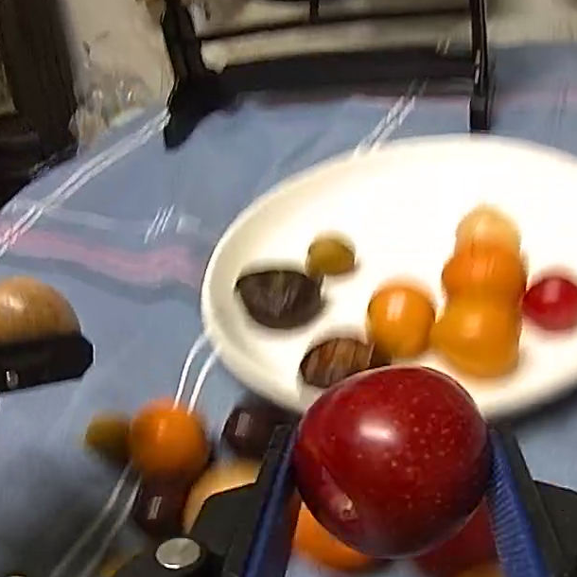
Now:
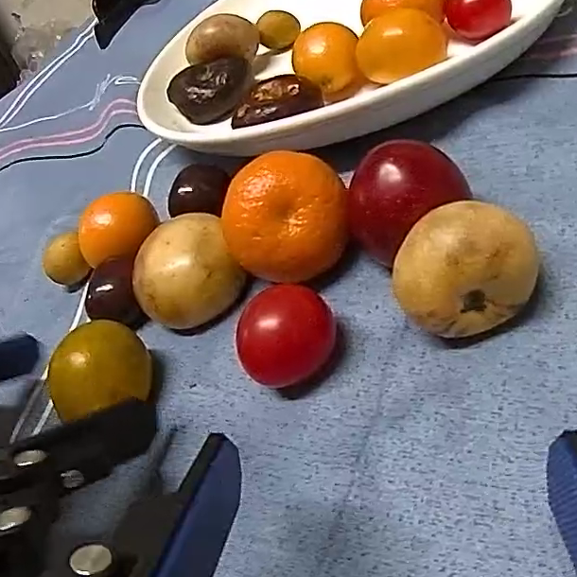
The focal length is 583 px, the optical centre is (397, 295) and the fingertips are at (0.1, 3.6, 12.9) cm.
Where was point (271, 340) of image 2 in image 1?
out of view
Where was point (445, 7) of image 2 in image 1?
[524, 295]
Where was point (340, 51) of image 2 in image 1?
[417, 321]
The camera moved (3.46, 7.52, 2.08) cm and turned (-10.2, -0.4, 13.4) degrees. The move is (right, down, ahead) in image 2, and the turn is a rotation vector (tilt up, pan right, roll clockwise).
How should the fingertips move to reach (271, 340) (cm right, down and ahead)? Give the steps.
In image 1: out of view, so can't triangulate
Depth ≈ 16.5 cm
Right of the camera = (x - centre x) * depth / focal length = (271 - 397) * 16.5 / 583 = -3.6 cm
Down from the camera = (y - centre y) * depth / focal length = (340 - 295) * 16.5 / 583 = 1.3 cm
From the fingertips = (right, down, depth) - fingertips = (-3.6, 1.3, 16.5) - (0.1, 3.6, 12.9) = (-3.7, -2.3, 3.6) cm
Is that point where the fingertips would close? no
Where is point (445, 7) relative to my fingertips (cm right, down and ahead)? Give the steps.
In image 1: (524, 295)
Lens distortion: too large to triangulate
Depth ≈ 26.0 cm
Right of the camera ≈ 2.4 cm
Down from the camera ≈ -14.1 cm
From the fingertips = (right, down, depth) - fingertips = (2.4, -14.1, 26.0) - (0.1, 3.6, 12.9) = (2.3, -17.7, 13.1) cm
Is that point where the fingertips would close? no
